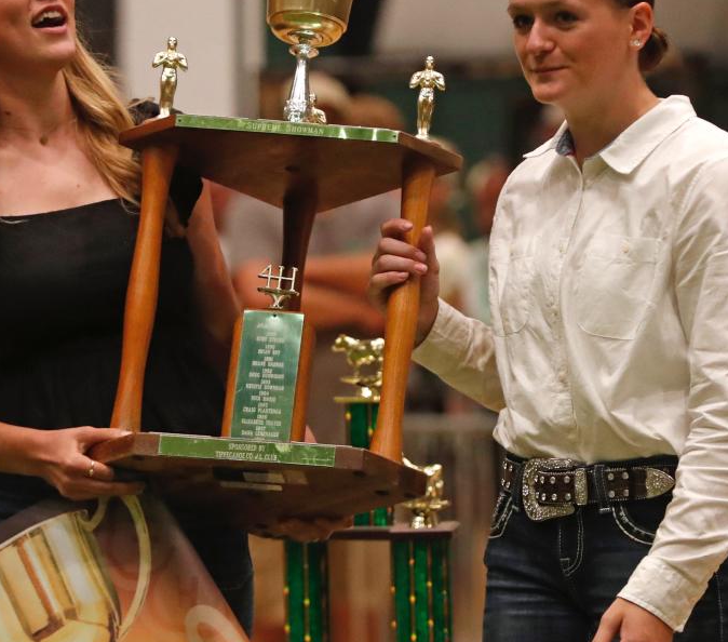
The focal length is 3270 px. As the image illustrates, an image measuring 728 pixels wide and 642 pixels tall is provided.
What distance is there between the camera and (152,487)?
14.9 ft

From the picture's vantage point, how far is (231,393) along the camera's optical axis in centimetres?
431

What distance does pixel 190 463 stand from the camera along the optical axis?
411cm

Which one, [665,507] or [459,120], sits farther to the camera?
[459,120]

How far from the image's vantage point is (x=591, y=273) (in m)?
4.31

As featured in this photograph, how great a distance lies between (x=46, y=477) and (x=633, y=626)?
83 centimetres

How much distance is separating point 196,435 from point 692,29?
1541cm

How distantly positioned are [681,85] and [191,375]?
40.6 feet

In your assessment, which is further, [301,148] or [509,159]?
[509,159]

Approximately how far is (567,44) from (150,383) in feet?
2.57

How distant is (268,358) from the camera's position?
14.2ft

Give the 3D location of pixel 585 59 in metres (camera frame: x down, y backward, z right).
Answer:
(-0.35, -4.34, 0.29)

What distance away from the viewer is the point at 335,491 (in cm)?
445

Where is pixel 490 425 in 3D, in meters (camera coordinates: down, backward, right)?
(0.29, -9.18, 0.36)

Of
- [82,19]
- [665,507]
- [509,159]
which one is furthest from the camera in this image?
[509,159]

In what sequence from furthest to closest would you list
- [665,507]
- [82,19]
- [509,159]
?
[509,159], [82,19], [665,507]

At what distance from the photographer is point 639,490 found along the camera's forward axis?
4.24 meters

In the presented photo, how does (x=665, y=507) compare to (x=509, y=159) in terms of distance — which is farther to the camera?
(x=509, y=159)

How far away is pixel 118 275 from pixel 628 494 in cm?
79

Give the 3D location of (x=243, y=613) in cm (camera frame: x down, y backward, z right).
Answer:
(44, -488, -18)

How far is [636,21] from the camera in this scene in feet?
14.5

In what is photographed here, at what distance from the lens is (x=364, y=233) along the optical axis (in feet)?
28.5

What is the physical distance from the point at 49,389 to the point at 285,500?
37 centimetres
